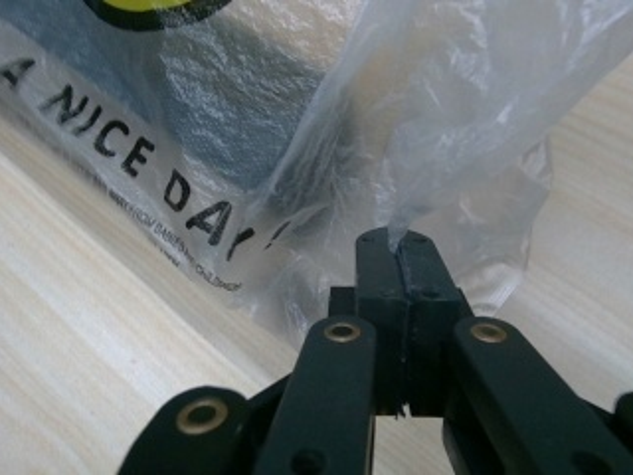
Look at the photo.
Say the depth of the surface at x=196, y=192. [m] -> 0.140 m.
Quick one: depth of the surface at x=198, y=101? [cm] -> 13.0 cm.
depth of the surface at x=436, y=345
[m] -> 0.076 m.
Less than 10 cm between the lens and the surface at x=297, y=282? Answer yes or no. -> No.
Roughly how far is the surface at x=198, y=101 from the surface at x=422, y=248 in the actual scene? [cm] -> 8.0 cm.
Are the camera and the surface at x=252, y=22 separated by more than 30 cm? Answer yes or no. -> No.
